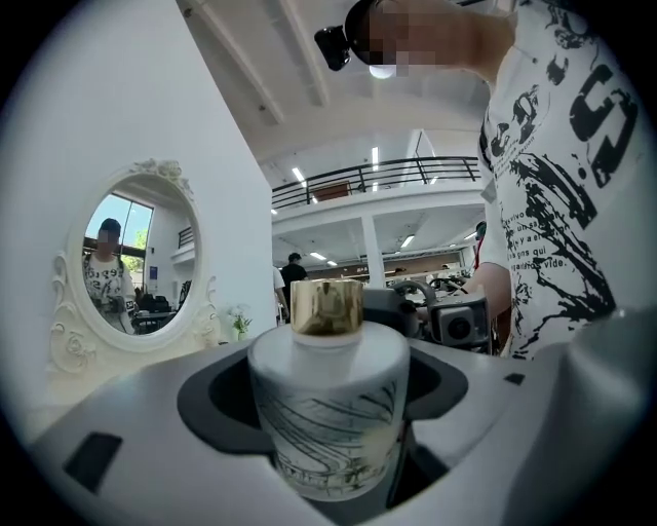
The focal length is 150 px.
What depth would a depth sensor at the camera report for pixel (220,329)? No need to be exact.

The picture puts pixel (220,329) at a depth of 0.6 m.

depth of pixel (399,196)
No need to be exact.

Pixel (399,196) has a depth from the camera of 2.8 m.

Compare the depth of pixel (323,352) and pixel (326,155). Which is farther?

Of pixel (323,352) and pixel (326,155), the one sitting further away is pixel (326,155).

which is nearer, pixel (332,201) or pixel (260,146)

Of pixel (332,201) and pixel (260,146), the lower depth value goes to pixel (332,201).

